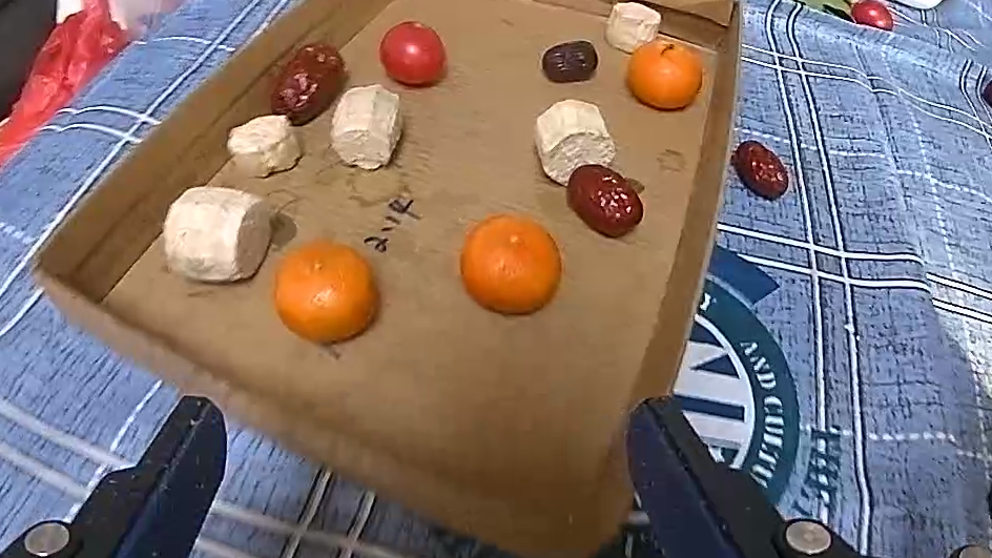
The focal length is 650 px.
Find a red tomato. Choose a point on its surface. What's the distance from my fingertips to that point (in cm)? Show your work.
Where the fingertips would meet: at (426, 398), depth ~ 13.1 cm
Red tomato: at (410, 52), depth ~ 29.4 cm
Forward = object depth - fingertip depth = 29.4 - 13.1 = 16.3 cm
Right of the fingertips ~ -0.8 cm
Down from the fingertips ~ -11.8 cm
Distance = sqrt(forward**2 + right**2 + down**2) = sqrt(16.3**2 + (-0.8)**2 + (-11.8)**2) = 20.1 cm
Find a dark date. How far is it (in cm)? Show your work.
Position in the image: (602, 199)
Edge pixels: (573, 173), (635, 226)
Apparent span = sqrt((635 - 573)**2 + (226 - 173)**2) = 82 px
Physical span ~ 3.1 cm
Distance = focal length * physical span / apparent span = 650 * 3.1 / 82 = 24.6 cm
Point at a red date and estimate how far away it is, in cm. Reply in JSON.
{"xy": [760, 170], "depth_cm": 25.2}
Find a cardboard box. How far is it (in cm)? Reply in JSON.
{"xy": [486, 421], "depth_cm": 19.4}
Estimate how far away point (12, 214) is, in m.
0.246
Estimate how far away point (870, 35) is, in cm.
33.6
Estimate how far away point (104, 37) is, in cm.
68.4
